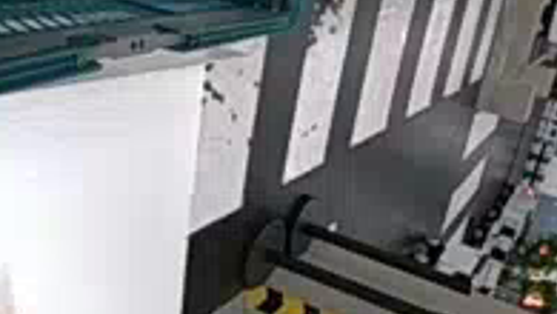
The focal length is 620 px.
(1) Please tell me the depth of point <118, 107> as seen from the camera.
(1) 0.83 meters
(2) 0.55 meters
(3) 1.26 meters
Solution: (2) 0.55 meters
(2) Please tell me the depth of point <258, 301> as seen from the camera.
(1) 2.79 meters
(2) 4.71 meters
(3) 1.66 meters
(4) 0.98 meters
Solution: (1) 2.79 meters
(3) Please tell me the depth of point <427, 15> as seen from the camera.
(1) 3.74 meters
(2) 5.53 meters
Solution: (1) 3.74 meters
(4) Please tell me the depth of point <249, 127> as seen from the camera.
(1) 4.58 meters
(2) 2.34 meters
(3) 8.96 meters
Solution: (2) 2.34 meters
(5) Please tell me the depth of point <241, 204> as seen from the camera.
(1) 2.48 meters
(2) 1.30 meters
(3) 4.74 meters
Solution: (1) 2.48 meters
(6) Please tell me the depth of point <98, 29> as seen from the camera.
(1) 0.50 meters
(2) 0.32 meters
(3) 0.78 meters
Solution: (2) 0.32 meters
